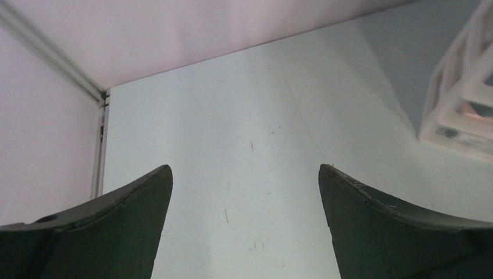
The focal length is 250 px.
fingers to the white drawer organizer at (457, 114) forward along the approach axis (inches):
7
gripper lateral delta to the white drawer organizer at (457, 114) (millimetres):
307 to the right
